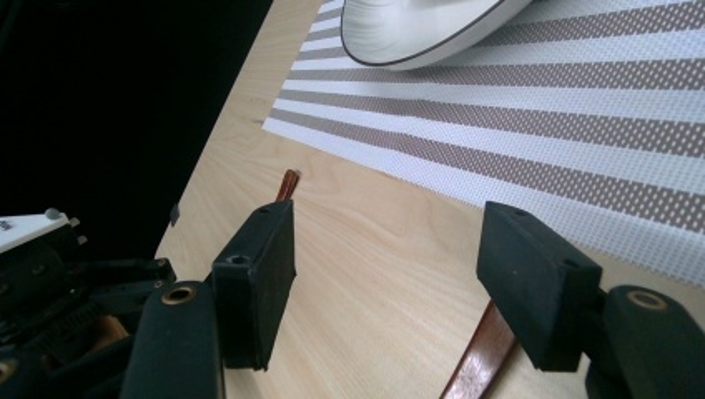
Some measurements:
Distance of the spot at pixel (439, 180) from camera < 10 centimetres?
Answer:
Nope
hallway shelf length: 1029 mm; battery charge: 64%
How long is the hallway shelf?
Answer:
The hallway shelf is 1029 mm long.
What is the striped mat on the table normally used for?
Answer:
It is normally used as a placemat, to protect the table under dishes and cutlery.
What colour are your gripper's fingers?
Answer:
My gripper's fingers are black.
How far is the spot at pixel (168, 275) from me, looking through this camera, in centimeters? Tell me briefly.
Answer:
It's 26.5 centimetres away.
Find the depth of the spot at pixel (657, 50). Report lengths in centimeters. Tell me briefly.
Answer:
The depth is 13.0 centimetres.
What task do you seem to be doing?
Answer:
I seem to be reaching with an open gripper towards a brown wooden utensil on the table, perhaps to pick it up.
